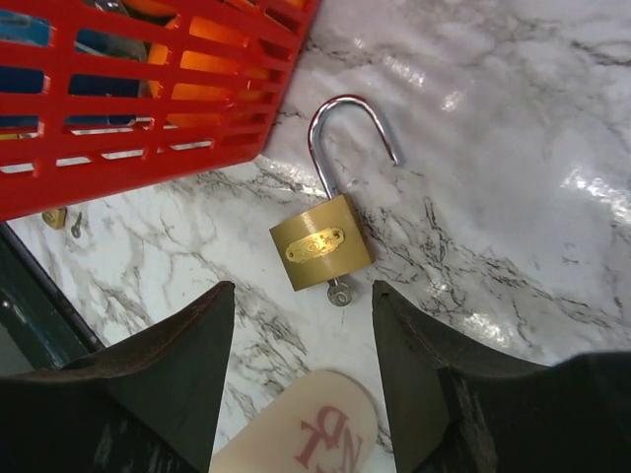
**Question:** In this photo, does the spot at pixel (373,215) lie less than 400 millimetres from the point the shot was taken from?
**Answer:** yes

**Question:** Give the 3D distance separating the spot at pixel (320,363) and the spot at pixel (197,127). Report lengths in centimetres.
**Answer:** 19.6 centimetres

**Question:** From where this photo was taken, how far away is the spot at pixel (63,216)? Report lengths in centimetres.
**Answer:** 43.4 centimetres

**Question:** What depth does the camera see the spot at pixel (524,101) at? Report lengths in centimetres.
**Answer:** 20.8 centimetres

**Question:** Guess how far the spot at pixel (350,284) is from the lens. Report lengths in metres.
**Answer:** 0.279 metres

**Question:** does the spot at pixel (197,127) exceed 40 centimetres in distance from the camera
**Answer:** no

